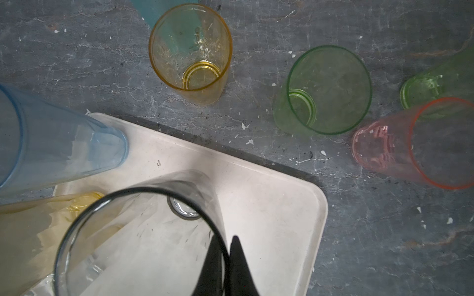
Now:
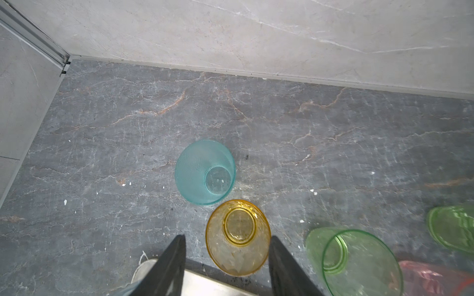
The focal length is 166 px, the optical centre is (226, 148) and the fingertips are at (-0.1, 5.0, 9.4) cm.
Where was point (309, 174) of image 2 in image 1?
[290, 34]
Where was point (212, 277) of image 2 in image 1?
[168, 134]
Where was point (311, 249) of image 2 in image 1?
[275, 109]
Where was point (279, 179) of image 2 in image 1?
[254, 37]
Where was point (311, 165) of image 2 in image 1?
[295, 23]
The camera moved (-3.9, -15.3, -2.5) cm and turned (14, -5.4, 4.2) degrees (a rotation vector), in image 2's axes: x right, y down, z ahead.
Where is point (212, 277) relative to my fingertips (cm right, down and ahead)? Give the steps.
Match in image 1: (168, 134)
Lens distortion: small, but non-square pixels can throw off triangulation
Depth by eye ~ 28.1 cm
Right of the camera ~ -2.3 cm
Down from the camera ~ 20.6 cm
From the fingertips = (right, down, depth) - fingertips = (-2.3, 20.6, 28.1) - (-0.1, 5.0, 9.4) = (-2.2, 15.6, 18.7) cm
If I closed now, would that point be between the fingertips? no
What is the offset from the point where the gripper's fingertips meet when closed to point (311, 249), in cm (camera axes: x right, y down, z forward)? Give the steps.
Match in image 1: (275, 109)
Lens distortion: small, but non-square pixels can throw off triangulation
Depth by eye ~ 24.5 cm
Right of the camera ~ 12.6 cm
Down from the camera ~ 14.0 cm
From the fingertips = (right, down, depth) - fingertips = (12.6, 14.0, 24.5) - (-0.1, 5.0, 9.4) = (12.7, 9.0, 15.1) cm
If I closed now, would that point be between the fingertips? no
